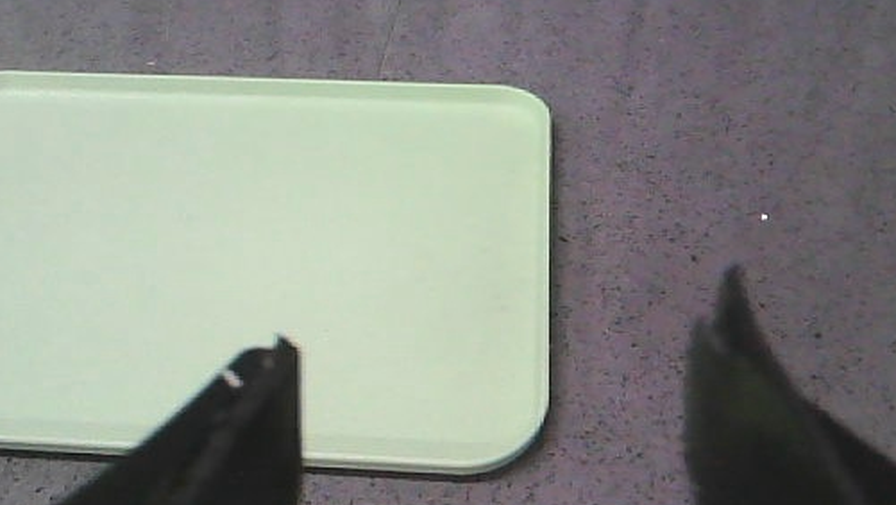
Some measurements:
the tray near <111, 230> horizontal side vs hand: Left
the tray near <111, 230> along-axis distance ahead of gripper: 308 mm
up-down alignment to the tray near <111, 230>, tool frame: Down 118 mm
